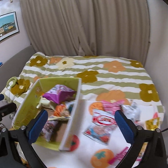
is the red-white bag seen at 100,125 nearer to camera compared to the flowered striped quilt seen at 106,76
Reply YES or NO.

YES

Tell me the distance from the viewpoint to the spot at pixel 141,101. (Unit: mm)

552 millimeters

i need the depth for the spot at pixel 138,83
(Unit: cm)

70.7 centimeters

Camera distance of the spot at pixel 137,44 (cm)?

96.9 centimeters

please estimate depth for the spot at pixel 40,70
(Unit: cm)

99.9 centimeters

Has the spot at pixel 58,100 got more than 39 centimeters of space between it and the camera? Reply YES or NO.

NO

